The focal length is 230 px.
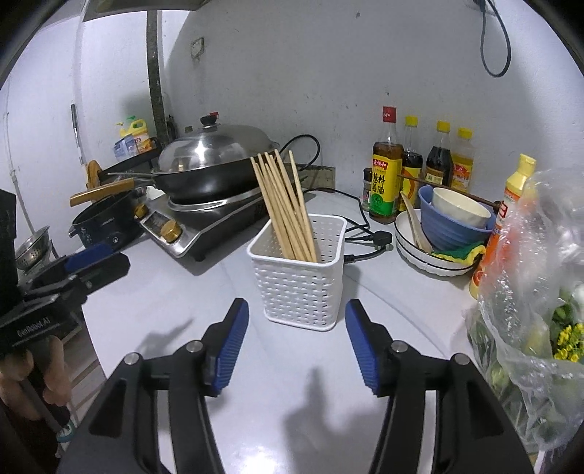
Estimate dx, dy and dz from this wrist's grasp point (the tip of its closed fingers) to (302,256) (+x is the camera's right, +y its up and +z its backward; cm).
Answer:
(0.7, 2.1, -15.5)

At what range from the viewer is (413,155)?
42.5cm

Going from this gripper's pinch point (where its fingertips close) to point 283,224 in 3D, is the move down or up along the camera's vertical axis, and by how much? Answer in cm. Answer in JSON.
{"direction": "up", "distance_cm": 6.3}

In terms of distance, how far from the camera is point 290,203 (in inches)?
11.55

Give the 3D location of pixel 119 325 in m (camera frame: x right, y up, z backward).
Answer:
(-0.311, -0.143, -0.284)

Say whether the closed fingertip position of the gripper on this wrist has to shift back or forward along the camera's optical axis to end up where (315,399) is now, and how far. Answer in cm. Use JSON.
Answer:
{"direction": "forward", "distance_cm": 7.3}

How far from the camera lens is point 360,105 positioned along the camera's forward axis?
482 millimetres

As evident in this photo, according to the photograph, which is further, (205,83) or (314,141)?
(205,83)

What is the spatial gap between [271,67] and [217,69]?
27.5cm

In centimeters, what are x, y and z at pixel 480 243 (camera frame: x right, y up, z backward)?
(27.7, 0.1, -25.2)

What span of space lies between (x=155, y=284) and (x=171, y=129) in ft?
3.11

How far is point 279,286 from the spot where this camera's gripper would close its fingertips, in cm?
12.1

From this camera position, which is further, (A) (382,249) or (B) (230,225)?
(B) (230,225)

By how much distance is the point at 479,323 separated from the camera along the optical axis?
21.0 cm

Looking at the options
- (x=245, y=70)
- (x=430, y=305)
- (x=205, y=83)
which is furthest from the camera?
(x=205, y=83)

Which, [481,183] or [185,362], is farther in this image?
[481,183]

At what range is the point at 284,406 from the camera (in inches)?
7.73

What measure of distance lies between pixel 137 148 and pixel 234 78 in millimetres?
591

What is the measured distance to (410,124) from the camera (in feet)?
1.29

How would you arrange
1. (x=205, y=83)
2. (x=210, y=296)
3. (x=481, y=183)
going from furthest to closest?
(x=205, y=83)
(x=481, y=183)
(x=210, y=296)

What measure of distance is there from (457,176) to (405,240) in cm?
23.7

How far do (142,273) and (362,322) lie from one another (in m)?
0.48

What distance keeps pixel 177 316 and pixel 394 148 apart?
0.50 meters

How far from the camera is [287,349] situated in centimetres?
25.9

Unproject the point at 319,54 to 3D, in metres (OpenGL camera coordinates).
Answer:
(0.066, 0.521, -0.446)

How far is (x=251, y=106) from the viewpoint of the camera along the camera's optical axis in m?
0.66

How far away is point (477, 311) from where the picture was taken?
236 mm
